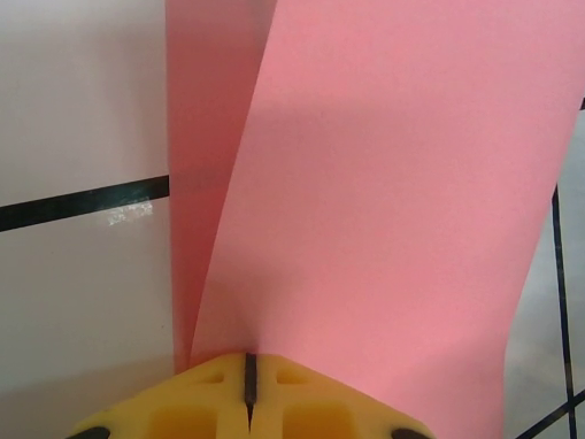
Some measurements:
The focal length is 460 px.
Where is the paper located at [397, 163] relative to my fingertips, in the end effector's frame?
32 mm to the right / 38 mm up / 24 mm forward.

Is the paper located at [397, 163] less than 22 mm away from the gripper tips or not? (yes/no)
No.

